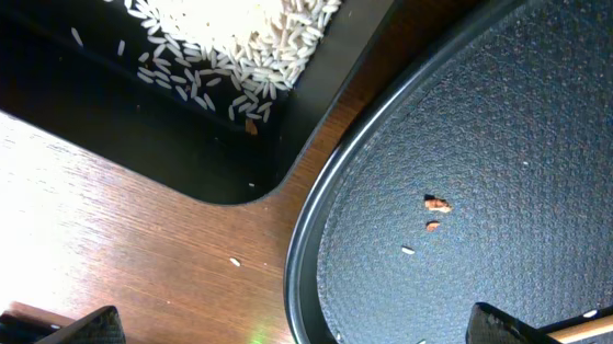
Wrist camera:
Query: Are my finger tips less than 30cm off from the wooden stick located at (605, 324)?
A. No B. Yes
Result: B
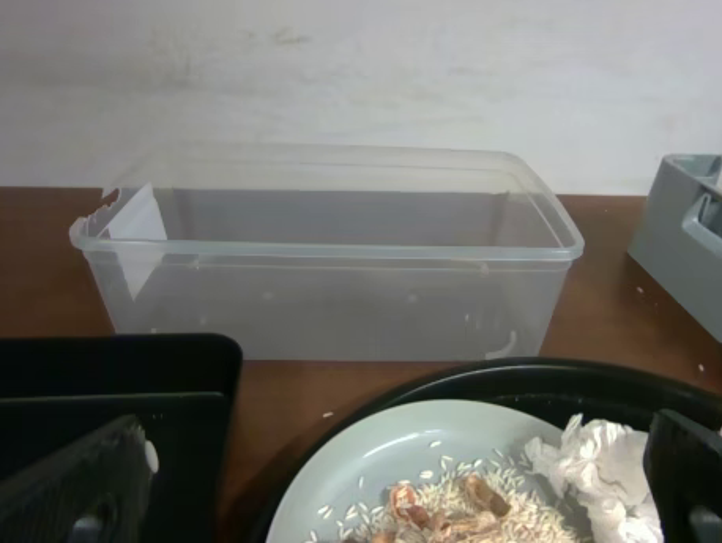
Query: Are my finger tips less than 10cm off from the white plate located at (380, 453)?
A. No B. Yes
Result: A
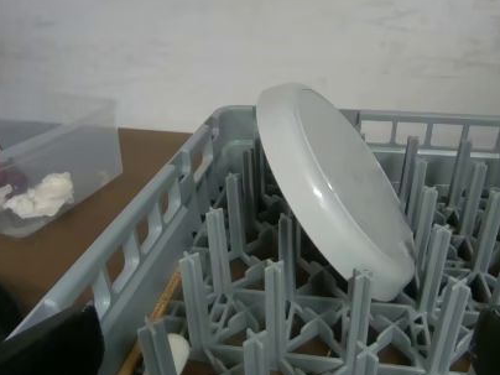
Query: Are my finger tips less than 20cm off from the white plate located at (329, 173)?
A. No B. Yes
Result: B
